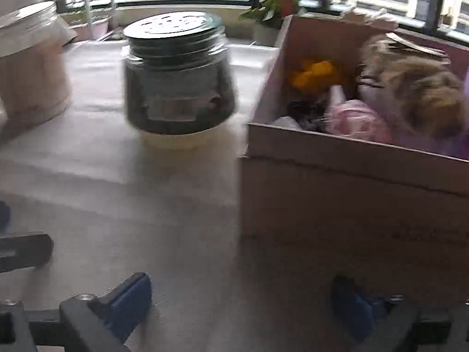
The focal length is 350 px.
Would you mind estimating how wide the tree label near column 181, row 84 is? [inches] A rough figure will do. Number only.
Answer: 2
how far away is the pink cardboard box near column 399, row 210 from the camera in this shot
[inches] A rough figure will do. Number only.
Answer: 6
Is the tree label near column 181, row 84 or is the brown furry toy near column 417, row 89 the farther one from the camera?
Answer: tree label
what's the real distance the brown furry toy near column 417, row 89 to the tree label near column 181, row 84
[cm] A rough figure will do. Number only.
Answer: 14
